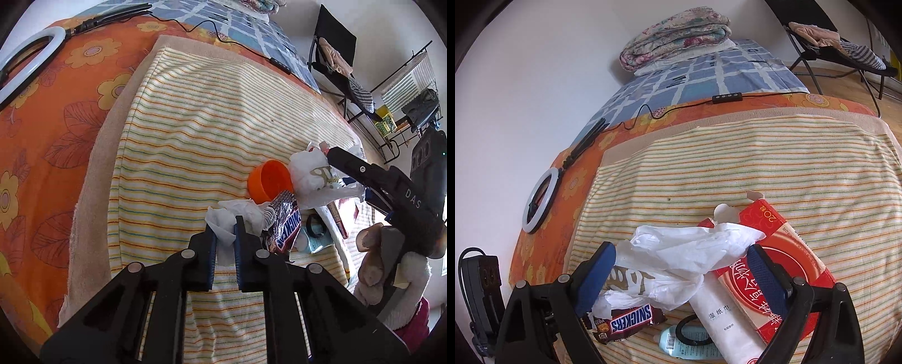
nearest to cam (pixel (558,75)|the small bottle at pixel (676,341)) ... small bottle at pixel (676,341)
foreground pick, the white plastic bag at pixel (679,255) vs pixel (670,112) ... white plastic bag at pixel (679,255)
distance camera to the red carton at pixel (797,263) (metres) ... 0.109
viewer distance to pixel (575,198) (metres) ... 0.352
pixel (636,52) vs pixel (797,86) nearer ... pixel (797,86)
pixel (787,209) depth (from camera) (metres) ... 0.155
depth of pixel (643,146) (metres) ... 0.305
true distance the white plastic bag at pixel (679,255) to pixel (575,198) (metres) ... 0.353
